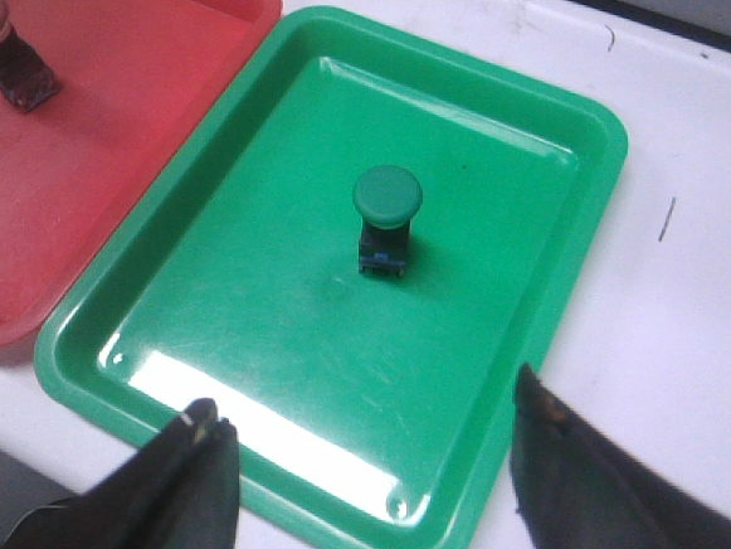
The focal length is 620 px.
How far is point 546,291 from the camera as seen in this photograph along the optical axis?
1.185 feet

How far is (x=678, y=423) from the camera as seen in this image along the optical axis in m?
0.359

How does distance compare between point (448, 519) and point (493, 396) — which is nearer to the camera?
point (448, 519)

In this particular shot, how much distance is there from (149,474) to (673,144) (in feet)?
1.472

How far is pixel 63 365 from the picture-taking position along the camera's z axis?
341 millimetres

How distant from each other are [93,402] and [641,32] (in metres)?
0.466

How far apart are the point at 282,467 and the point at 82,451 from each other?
4.39 inches

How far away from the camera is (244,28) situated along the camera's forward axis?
0.484 metres

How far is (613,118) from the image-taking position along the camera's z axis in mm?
411

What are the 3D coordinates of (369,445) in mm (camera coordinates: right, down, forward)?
(2, 95, 347)

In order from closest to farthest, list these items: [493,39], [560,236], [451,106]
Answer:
[560,236] → [451,106] → [493,39]

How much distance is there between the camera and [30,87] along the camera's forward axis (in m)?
0.439

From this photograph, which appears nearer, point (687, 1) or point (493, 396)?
point (493, 396)

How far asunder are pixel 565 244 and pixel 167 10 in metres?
0.355

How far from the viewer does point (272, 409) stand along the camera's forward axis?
1.168ft

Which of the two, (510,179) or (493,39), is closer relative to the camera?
(510,179)

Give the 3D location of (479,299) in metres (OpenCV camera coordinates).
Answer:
(0.071, 0.015, 0.386)

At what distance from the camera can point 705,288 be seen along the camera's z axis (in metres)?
0.395

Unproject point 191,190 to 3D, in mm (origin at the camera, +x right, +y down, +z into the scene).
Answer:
(-114, -55, 404)

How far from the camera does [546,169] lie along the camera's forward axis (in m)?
0.428

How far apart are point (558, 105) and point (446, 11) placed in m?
0.138

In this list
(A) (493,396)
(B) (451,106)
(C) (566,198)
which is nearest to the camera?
(A) (493,396)

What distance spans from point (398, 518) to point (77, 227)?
0.272 m
